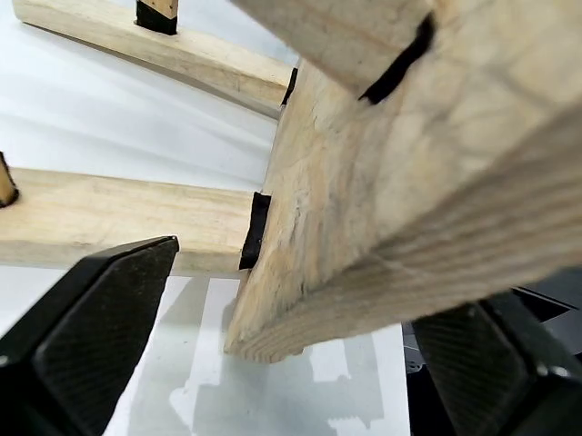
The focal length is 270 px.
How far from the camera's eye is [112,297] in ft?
0.212

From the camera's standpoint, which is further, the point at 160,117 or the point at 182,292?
the point at 160,117

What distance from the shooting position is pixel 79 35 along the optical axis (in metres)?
0.198

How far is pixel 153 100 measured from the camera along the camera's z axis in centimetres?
19.7

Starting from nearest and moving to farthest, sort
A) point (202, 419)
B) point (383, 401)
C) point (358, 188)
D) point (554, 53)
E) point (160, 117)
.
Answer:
point (554, 53)
point (358, 188)
point (202, 419)
point (383, 401)
point (160, 117)

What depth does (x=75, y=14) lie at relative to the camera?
18.9 centimetres

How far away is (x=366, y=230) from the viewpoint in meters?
0.051

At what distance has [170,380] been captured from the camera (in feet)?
0.370

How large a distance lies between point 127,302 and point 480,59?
3.45 inches

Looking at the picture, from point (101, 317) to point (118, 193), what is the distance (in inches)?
2.89

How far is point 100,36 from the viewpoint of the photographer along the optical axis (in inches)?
7.81

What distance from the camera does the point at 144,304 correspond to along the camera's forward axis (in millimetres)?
78

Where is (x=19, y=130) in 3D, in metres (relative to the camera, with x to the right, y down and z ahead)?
(-0.151, -0.057, 0.151)

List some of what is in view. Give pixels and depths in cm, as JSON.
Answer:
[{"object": "board", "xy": [382, 182], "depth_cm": 5.1}]

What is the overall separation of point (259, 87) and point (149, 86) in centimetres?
8.0

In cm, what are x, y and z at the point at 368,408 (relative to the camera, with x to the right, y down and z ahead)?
(3.9, 8.9, 14.0)

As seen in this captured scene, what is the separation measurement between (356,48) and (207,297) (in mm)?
116

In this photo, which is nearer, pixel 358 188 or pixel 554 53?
pixel 554 53
